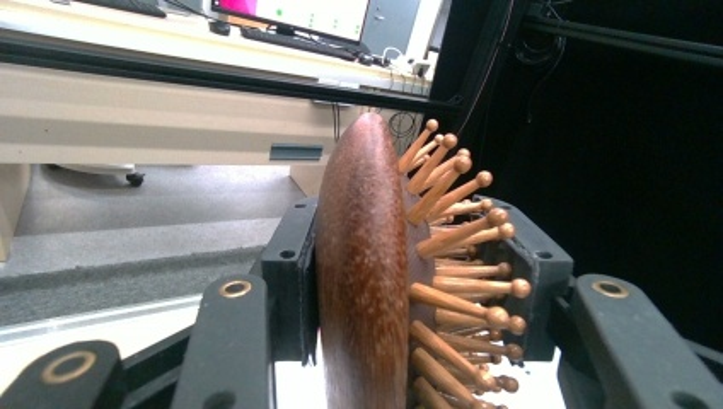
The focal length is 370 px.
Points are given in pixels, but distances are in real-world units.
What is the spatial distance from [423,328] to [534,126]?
1384mm

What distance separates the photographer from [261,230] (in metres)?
1.56

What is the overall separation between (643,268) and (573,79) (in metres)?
0.60

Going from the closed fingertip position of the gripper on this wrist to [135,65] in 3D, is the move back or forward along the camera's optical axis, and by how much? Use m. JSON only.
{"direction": "forward", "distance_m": 0.650}

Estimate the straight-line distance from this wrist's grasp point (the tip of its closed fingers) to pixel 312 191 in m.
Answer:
1.77

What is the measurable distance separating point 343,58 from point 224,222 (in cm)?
82.3

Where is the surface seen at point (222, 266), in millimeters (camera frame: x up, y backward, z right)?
(-221, -1317, -498)

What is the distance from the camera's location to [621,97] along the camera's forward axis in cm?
104.4

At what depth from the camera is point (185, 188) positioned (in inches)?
66.90

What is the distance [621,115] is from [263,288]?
1.27 m

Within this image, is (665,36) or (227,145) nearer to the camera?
(665,36)

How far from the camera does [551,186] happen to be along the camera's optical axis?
125.3 cm

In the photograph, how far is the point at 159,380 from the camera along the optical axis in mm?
68

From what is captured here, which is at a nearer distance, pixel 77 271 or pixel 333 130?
pixel 77 271

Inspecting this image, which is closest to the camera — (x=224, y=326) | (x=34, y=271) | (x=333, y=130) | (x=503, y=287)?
(x=224, y=326)

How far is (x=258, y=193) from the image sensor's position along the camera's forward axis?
1825 mm

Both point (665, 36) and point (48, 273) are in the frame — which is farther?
point (48, 273)

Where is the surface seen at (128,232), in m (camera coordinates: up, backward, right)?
(-0.102, -1.348, -0.856)

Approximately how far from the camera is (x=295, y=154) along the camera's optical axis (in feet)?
4.72

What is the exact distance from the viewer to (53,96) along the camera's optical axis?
0.98m

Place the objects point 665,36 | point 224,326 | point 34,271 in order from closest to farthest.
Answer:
1. point 224,326
2. point 665,36
3. point 34,271

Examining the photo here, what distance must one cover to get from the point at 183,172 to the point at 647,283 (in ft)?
6.21

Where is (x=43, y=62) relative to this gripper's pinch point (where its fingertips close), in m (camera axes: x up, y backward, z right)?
(0.275, -0.576, -0.608)

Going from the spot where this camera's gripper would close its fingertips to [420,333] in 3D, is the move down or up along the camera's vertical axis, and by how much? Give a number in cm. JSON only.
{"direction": "down", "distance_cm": 2.2}

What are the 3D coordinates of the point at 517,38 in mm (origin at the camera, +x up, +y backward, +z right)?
(546, -1206, 509)

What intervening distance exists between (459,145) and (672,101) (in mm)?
586

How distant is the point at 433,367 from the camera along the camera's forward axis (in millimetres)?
83
